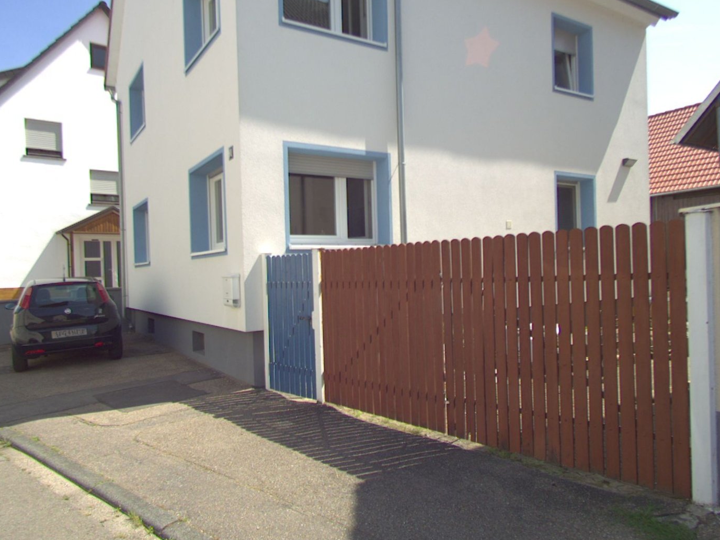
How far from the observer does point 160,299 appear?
10123 mm

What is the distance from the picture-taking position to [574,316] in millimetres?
3595

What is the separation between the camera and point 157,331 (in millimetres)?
10934

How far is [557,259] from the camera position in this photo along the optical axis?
3700 millimetres

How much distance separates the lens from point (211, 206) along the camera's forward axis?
8375mm

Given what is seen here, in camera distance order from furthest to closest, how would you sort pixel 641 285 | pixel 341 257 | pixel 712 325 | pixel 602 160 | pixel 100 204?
1. pixel 100 204
2. pixel 602 160
3. pixel 341 257
4. pixel 641 285
5. pixel 712 325

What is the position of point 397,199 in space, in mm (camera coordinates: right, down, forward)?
(536, -1003, 7687)

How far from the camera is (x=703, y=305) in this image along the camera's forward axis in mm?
3141

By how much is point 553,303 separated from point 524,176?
599 centimetres

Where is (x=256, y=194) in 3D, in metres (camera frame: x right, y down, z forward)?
(-1.29, -0.91, 6.46)

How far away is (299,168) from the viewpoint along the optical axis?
7.35 meters

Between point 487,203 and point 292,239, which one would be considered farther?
point 487,203

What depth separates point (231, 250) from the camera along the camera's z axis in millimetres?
6691

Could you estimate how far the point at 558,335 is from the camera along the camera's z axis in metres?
3.70

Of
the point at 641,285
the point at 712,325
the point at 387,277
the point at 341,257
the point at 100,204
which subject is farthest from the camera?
the point at 100,204

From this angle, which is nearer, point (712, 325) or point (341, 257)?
point (712, 325)

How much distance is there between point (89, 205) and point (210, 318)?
462 inches

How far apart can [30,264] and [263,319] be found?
12.7 m

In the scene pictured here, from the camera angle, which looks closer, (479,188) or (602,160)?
(479,188)

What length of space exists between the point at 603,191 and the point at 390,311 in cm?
746

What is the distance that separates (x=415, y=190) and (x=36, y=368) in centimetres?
665

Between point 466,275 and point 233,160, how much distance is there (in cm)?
359

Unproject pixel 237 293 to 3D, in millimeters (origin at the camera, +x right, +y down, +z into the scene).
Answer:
(-1541, 278, 6463)
